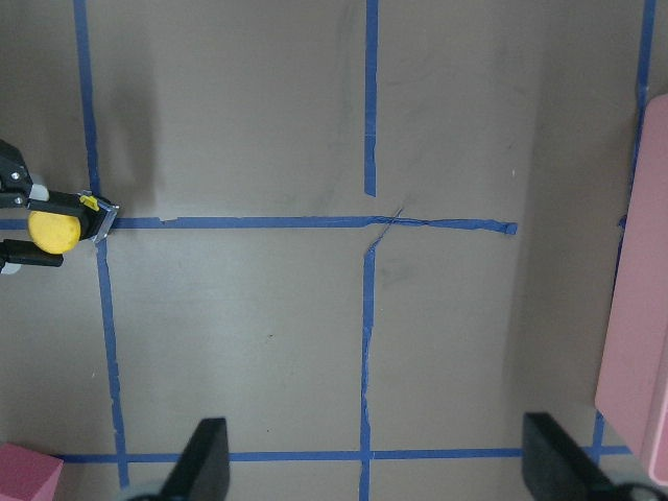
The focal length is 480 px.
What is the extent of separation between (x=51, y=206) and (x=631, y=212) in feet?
1.57

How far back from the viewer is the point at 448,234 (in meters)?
0.44

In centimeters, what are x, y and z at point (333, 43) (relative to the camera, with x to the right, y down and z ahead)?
(-0.2, -17.5, 40.6)

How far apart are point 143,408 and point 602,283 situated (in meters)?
0.46

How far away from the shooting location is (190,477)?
0.11 m

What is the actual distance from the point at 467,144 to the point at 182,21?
0.26 meters

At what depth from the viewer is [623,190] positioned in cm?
43.9

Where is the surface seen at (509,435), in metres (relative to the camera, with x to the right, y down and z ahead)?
(0.176, 0.185, 0.488)

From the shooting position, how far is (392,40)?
407 mm

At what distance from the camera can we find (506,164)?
16.98 inches

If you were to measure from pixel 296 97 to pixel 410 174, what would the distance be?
0.392ft

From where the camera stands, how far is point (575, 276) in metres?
0.46

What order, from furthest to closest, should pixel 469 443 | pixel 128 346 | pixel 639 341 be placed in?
pixel 469 443 > pixel 128 346 > pixel 639 341

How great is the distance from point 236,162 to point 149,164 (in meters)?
0.07

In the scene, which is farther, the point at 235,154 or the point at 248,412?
the point at 248,412

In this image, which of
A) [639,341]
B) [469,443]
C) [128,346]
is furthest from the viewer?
[469,443]

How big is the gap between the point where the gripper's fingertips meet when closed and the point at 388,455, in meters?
0.36

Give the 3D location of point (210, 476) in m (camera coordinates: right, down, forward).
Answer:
(-0.033, 0.058, 0.126)

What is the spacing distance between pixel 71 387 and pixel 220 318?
16.2 cm

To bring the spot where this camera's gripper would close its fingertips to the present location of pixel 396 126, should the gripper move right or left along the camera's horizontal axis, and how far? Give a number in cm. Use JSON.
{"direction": "right", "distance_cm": 4.1}

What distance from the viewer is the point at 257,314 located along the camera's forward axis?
45.5cm

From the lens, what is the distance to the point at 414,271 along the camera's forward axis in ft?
1.48

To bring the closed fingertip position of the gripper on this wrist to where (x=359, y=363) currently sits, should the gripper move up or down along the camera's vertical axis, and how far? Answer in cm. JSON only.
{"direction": "down", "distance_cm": 5.0}

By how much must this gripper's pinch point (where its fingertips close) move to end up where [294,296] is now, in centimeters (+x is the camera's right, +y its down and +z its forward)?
(-5.0, -1.6, 29.2)

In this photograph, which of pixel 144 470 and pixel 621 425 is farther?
pixel 144 470

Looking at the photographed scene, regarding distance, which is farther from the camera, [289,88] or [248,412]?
[248,412]

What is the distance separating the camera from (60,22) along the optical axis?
0.40 m
